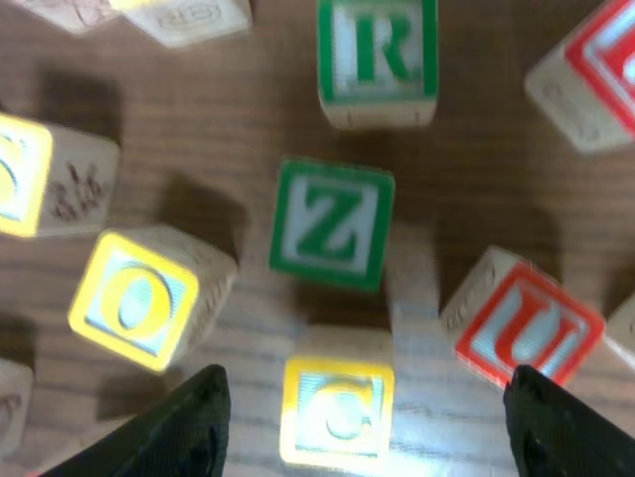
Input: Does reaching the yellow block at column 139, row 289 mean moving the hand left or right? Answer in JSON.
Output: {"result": "left"}
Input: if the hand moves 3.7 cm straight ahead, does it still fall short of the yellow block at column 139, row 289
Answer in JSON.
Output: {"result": false}
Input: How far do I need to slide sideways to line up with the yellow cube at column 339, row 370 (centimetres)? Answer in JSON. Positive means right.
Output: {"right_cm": -0.6}
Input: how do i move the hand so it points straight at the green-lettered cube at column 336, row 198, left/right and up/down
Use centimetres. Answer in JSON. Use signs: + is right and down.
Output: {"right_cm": -0.6, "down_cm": -3.3}
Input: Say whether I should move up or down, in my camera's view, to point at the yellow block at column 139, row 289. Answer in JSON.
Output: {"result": "up"}
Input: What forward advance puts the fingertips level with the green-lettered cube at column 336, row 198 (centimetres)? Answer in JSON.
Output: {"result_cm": 3.2}
